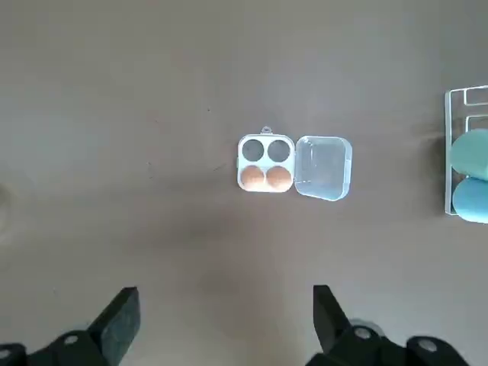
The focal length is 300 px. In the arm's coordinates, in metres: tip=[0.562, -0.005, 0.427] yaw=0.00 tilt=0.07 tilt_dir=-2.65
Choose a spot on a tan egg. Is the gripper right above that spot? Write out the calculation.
Tan egg: at (278, 177)
Where the gripper would land: (254, 183)
Error right in the picture: about 0.043 m
Error up in the picture: about 0.011 m
Picture right, in the arm's axes = (cos(yaw), sin(yaw)) = (cos(0.00), sin(0.00)) = (1.000, 0.000)
Picture up, in the arm's axes = (-sin(yaw), cos(yaw)) = (0.000, 1.000)
Move = error right * picture right + error up * picture up = 0.043 * (1.000, 0.000) + 0.011 * (0.000, 1.000) = (0.043, 0.011) m
Goal = tip + move = (0.562, -0.005) + (0.043, 0.011) = (0.605, 0.006) m
Length of the move = sqrt(0.043^2 + 0.011^2) = 0.044 m
Lined up (within 0.02 m)? 0.044 >= 0.02, so no
